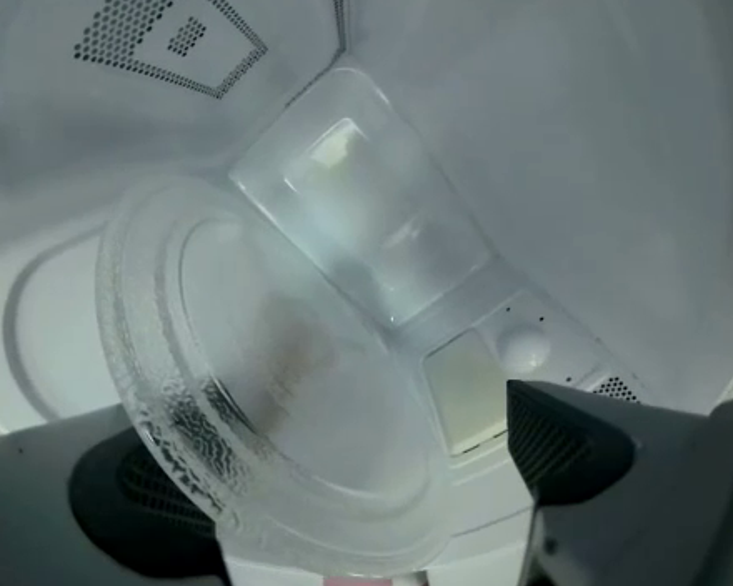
Roughly how far is the point at (415, 273) from the point at (380, 212) in the actual scene in cm? -> 8.6 centimetres.
Say which is nearer to the lens: the point at (515, 363) or the point at (380, 212). -> The point at (515, 363).
Find the depth of the point at (415, 273). Measure in cm. -> 30.1 centimetres.
How far is the point at (513, 282) from where the picture was taken in cm? -> 24.2 centimetres.
Based on this photo, what's the distance between the point at (513, 282) and the point at (290, 213) in cm? -> 25.7 centimetres.
If you stretched a string from the point at (292, 205) straight to the point at (485, 322), how long would it be in cm? -> 24.3 centimetres.
Range to the point at (290, 213) in cm? -> 27.4 centimetres.
Please report the distance between the lens and the point at (485, 322). Measure in cm. -> 23.8 centimetres.
